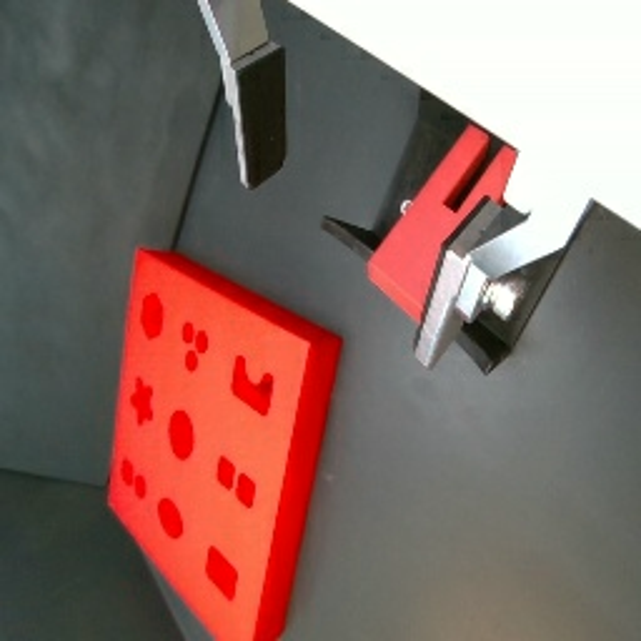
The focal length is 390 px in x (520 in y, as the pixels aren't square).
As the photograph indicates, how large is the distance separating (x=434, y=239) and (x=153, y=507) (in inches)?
13.48

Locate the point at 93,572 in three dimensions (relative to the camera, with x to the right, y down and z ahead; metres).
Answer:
(-0.266, 0.227, 0.471)

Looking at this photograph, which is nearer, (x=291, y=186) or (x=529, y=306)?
(x=529, y=306)

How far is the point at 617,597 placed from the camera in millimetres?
231

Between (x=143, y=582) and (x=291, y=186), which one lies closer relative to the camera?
(x=291, y=186)

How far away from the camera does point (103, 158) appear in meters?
0.398

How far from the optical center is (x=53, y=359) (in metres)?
0.464

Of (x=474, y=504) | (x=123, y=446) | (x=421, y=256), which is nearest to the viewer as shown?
(x=421, y=256)

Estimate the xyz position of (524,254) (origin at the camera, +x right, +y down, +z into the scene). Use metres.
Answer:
(0.050, -0.012, 0.093)

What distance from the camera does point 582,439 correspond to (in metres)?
0.238

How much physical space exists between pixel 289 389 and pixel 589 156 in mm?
253

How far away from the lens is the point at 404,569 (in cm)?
30.5

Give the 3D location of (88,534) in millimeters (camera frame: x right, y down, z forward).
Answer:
(-286, 202, 495)

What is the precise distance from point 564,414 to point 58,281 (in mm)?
487

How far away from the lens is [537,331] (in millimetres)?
250

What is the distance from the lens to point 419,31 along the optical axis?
77mm

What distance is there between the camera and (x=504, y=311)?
25.4cm

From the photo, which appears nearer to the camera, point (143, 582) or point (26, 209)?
point (26, 209)

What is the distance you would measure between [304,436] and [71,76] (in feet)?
1.099

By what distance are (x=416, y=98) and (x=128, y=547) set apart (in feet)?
1.678

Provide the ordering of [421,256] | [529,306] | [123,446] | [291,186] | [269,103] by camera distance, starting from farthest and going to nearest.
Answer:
[123,446]
[291,186]
[529,306]
[421,256]
[269,103]

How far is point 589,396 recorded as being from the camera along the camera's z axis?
23.6 centimetres

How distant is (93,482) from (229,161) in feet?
1.265
